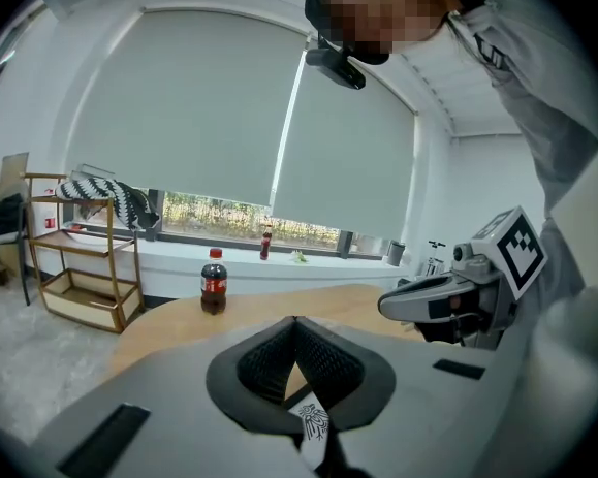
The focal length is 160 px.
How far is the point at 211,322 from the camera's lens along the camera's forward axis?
12.03 inches

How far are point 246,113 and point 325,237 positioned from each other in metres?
1.366

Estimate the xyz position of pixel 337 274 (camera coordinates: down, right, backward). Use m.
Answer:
(0.302, 0.330, -1.303)

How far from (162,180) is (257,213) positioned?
30.48 inches

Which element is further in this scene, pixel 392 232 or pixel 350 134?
pixel 392 232

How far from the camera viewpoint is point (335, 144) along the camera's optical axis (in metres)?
1.294

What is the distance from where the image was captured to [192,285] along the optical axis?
0.842 metres

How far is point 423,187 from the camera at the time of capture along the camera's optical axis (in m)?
1.787

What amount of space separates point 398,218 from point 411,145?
1.135 metres

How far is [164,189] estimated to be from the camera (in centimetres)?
83.6

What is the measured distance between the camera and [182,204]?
1042 mm

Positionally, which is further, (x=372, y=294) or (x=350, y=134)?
(x=350, y=134)

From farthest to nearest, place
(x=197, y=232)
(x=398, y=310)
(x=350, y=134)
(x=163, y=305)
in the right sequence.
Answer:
(x=350, y=134)
(x=197, y=232)
(x=163, y=305)
(x=398, y=310)

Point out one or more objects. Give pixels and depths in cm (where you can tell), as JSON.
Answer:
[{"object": "wooden shelf", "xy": [85, 304]}, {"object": "cola bottle", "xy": [215, 282], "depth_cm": 31.6}]

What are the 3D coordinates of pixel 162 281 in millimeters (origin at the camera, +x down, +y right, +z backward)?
(262, -840, -754)

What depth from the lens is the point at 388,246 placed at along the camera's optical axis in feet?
6.752

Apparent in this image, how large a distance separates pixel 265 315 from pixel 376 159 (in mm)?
1856

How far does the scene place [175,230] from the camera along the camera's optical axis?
1.056m
